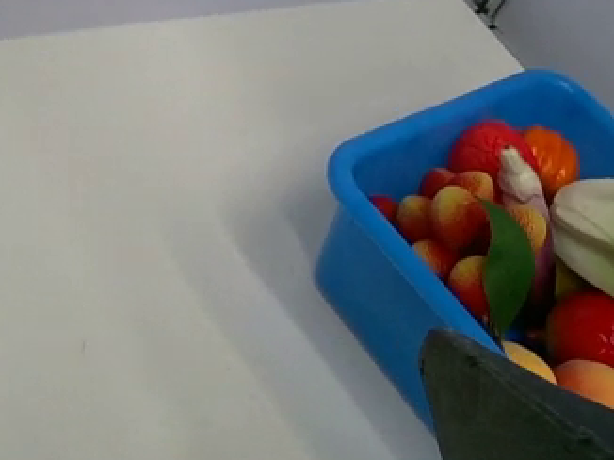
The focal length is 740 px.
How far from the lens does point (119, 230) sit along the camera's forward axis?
558 mm

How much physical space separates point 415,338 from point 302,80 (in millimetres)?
333

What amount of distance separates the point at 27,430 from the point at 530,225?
351 mm

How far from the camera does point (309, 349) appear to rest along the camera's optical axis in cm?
56.0

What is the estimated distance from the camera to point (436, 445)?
1.810 feet

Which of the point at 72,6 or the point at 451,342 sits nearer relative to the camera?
the point at 451,342

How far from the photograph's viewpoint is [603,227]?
580 mm

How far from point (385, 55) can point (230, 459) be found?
50.3 centimetres

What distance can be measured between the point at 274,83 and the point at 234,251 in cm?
21.5

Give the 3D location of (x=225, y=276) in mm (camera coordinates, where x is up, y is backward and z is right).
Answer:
(-36, -570, -65)

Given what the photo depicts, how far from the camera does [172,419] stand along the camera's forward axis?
484 mm

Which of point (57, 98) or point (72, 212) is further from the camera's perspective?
point (57, 98)

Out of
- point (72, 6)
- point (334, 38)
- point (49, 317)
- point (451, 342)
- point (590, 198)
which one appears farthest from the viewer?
point (334, 38)

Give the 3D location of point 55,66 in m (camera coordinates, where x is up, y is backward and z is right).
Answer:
(0.145, -0.634, -0.223)

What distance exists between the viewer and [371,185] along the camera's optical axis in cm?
56.0

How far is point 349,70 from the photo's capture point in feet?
2.57

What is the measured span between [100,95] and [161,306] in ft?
0.70

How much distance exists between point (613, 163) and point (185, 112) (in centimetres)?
37.6

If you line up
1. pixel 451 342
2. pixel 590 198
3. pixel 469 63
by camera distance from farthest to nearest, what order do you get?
pixel 469 63
pixel 590 198
pixel 451 342

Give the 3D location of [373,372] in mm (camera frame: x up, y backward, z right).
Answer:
(-109, -570, 50)

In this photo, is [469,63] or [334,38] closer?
[334,38]

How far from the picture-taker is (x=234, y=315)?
1.810 feet

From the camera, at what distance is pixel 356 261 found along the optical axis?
532 millimetres
